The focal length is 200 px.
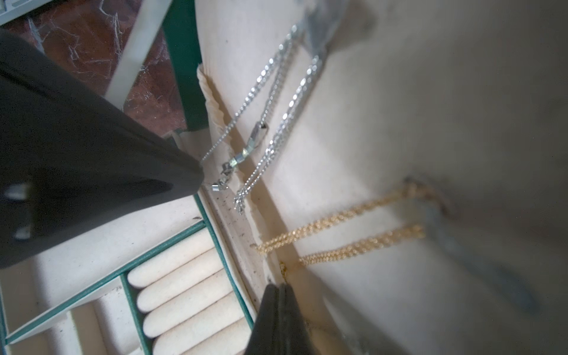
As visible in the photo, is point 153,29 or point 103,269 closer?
point 153,29

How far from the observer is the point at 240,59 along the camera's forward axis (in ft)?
0.262

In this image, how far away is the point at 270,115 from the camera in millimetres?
79

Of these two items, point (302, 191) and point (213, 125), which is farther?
point (213, 125)

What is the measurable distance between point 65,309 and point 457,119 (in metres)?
0.245

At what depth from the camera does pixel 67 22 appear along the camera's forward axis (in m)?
0.267

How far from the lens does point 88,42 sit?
0.257 m

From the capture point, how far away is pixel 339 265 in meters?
0.076

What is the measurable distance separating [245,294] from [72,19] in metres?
0.395

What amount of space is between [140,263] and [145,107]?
168mm

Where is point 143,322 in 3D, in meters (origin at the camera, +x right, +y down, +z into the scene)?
(-0.095, 0.094, 0.141)

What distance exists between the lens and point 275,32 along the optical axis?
6.0 centimetres

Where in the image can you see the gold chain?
(338, 216)

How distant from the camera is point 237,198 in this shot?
0.111 meters

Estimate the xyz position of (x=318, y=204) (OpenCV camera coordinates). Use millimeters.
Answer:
(15, 9, 72)

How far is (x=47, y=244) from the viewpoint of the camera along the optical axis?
74 millimetres

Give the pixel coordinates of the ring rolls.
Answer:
(184,277)

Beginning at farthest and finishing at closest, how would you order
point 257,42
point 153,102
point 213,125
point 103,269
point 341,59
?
point 153,102 → point 103,269 → point 213,125 → point 257,42 → point 341,59

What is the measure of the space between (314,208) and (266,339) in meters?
0.043
